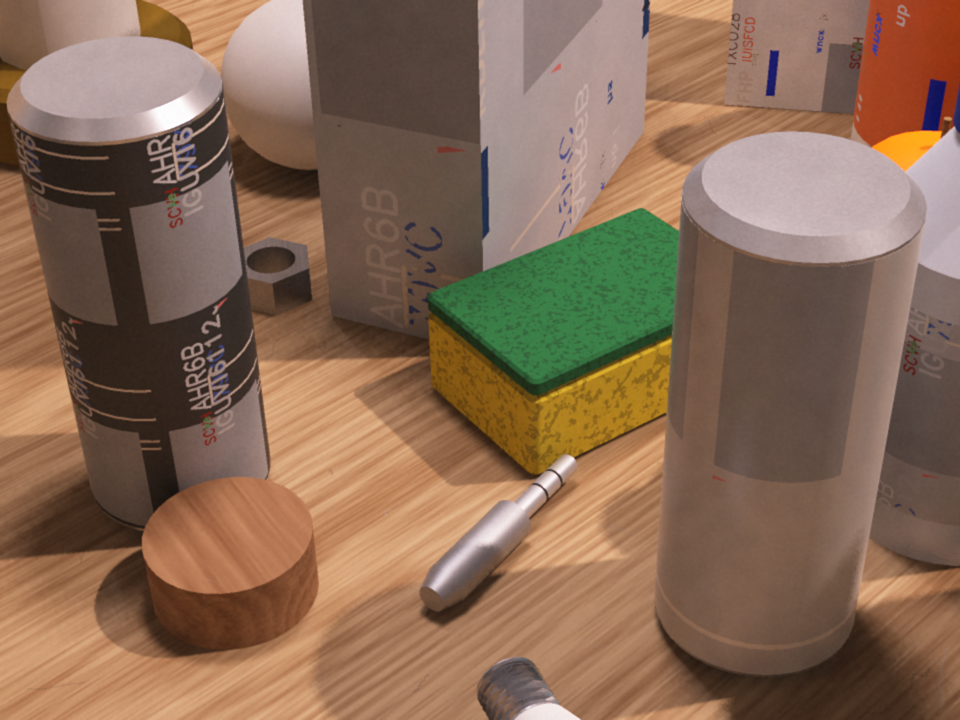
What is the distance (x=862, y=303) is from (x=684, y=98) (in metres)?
0.343

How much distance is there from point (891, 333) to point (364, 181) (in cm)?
20.5

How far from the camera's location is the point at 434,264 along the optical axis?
50.5 centimetres

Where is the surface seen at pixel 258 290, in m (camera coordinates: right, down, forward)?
(-0.076, -0.024, 0.535)

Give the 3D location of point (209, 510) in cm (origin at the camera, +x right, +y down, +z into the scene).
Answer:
(-7.4, 4.1, 42.9)

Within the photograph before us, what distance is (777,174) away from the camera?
34.5 centimetres

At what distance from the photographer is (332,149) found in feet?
1.625

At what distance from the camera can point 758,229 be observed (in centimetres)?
32.8

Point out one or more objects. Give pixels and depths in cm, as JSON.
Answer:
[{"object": "cylinder", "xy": [231, 562], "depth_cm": 41.2}, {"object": "sponge", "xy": [561, 340], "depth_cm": 46.2}]

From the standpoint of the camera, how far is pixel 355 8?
0.462 metres

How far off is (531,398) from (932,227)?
124mm

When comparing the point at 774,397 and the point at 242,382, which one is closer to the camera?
the point at 774,397

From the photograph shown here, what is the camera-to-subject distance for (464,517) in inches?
17.92

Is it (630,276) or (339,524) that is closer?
(339,524)

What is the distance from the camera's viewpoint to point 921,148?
50.0 cm

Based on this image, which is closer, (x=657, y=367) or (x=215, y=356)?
(x=215, y=356)

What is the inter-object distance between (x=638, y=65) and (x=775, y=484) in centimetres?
28.6

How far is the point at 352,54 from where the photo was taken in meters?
0.471
